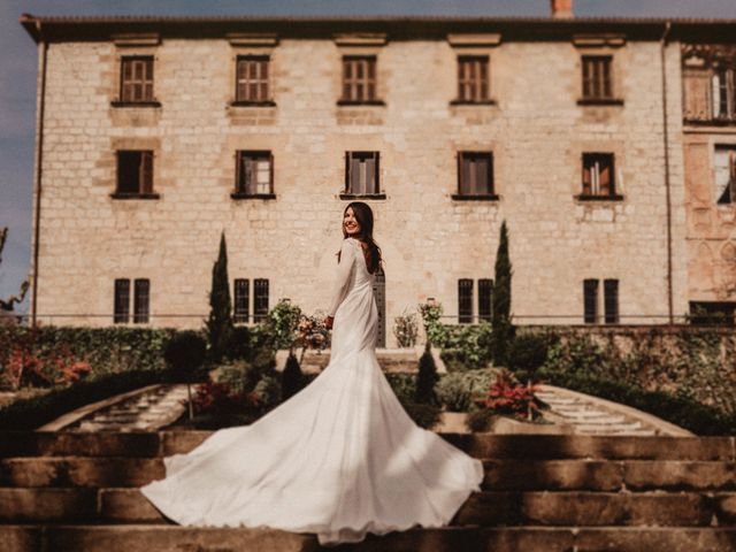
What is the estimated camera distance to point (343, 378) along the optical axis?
199 inches

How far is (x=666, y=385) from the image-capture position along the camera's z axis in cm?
1680

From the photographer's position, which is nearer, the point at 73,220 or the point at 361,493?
the point at 361,493

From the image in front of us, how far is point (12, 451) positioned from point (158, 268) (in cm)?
1396

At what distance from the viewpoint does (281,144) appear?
789 inches

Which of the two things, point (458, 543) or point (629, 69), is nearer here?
point (458, 543)

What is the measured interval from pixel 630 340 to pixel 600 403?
18.4 feet

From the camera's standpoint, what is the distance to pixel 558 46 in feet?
67.7

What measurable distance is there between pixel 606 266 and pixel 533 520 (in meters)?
15.8

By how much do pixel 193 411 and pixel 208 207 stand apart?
960 cm

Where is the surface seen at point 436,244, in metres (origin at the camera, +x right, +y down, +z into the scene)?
(1.93, -0.89, 19.44)

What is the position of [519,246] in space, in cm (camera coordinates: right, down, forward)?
(440, -85, 2003)

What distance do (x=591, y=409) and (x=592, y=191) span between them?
9840 mm

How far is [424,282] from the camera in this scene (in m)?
19.3

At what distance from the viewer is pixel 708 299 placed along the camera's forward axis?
19.9 m

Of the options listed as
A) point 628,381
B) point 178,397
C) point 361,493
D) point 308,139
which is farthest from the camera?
point 308,139

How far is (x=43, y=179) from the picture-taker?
20.0 metres

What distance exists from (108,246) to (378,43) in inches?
391

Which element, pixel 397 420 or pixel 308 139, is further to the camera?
pixel 308 139

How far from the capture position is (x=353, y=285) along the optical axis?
530 cm

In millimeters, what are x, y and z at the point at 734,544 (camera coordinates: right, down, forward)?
(2670, 1957, 5020)

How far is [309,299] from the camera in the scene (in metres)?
13.3

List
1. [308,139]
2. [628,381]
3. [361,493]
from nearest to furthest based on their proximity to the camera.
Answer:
1. [361,493]
2. [628,381]
3. [308,139]
